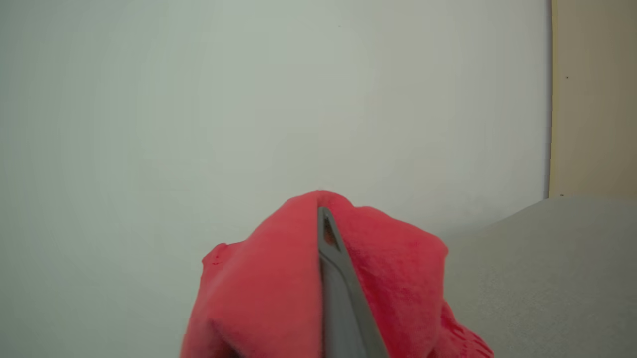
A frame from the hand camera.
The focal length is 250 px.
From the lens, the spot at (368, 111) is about 0.650 m away.
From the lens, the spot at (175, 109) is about 0.521 m away.
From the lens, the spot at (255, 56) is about 0.547 m away.
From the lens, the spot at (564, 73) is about 0.638 m away.
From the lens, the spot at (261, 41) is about 0.544 m away.
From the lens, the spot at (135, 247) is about 0.546 m away.
